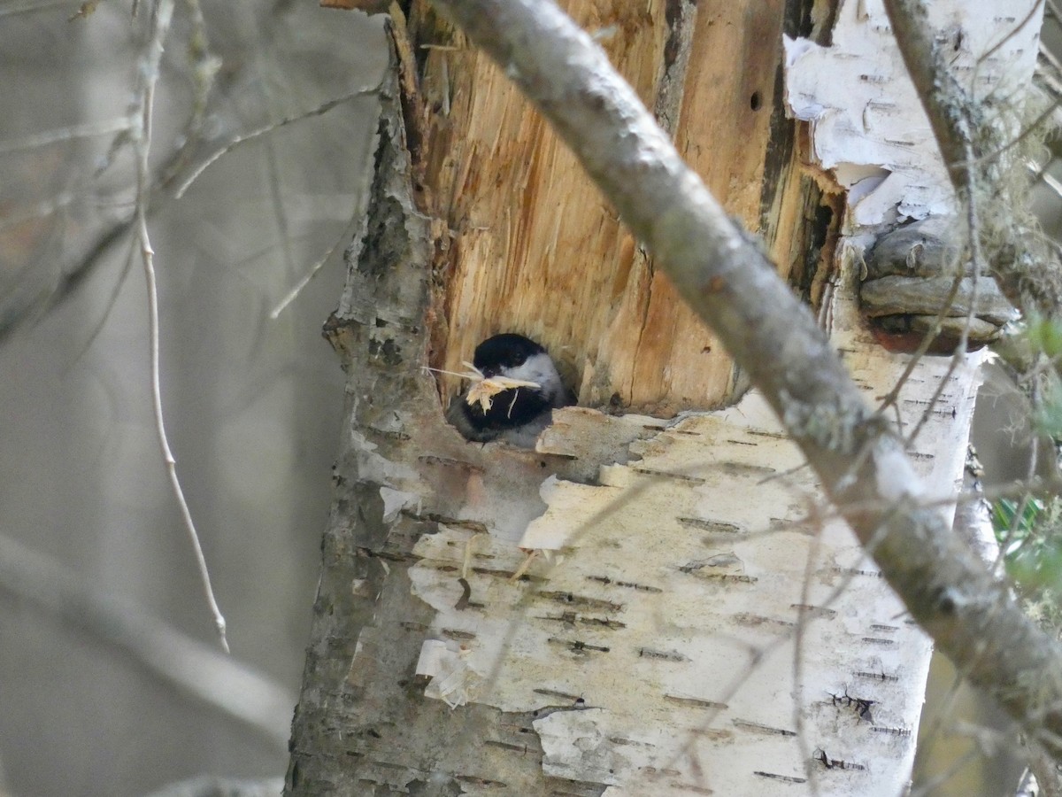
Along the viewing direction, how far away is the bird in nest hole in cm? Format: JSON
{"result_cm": 53.1}
